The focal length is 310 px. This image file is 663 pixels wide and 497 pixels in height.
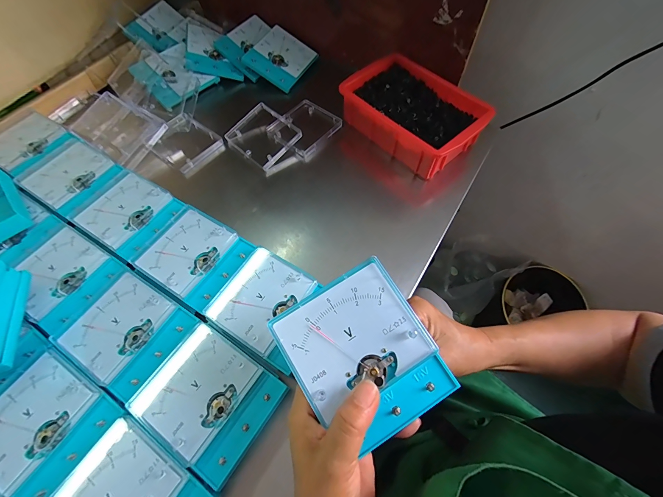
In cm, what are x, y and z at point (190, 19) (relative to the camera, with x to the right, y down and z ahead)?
(-25.9, -42.1, 56.2)

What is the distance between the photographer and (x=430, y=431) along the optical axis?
39.3 centimetres

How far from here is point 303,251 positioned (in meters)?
0.400

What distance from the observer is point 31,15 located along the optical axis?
0.466 m

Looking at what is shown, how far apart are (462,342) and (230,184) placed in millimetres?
370

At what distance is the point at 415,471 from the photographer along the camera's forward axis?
1.164 feet

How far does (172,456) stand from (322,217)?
30.2 cm

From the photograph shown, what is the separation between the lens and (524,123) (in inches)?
24.89

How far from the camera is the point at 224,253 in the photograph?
0.365 m

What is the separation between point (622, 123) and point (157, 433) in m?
0.824

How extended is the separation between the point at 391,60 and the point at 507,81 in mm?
313

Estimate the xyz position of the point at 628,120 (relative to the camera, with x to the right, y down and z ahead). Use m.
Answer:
(0.518, -0.224, 0.533)

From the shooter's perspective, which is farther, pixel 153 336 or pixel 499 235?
pixel 499 235

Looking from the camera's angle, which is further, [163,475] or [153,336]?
[153,336]

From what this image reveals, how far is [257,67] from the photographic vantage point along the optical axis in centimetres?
53.7

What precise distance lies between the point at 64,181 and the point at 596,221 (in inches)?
41.27

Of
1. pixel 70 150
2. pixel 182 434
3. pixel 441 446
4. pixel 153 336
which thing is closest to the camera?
pixel 182 434

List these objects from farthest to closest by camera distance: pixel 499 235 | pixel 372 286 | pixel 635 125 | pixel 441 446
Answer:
pixel 499 235
pixel 635 125
pixel 441 446
pixel 372 286

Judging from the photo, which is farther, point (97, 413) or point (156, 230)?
point (156, 230)

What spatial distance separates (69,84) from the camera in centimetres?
50.6

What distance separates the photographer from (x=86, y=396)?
0.953 ft

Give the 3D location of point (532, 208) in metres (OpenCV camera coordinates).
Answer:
(0.515, -0.104, 0.782)

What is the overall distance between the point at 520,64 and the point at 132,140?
2.327 feet
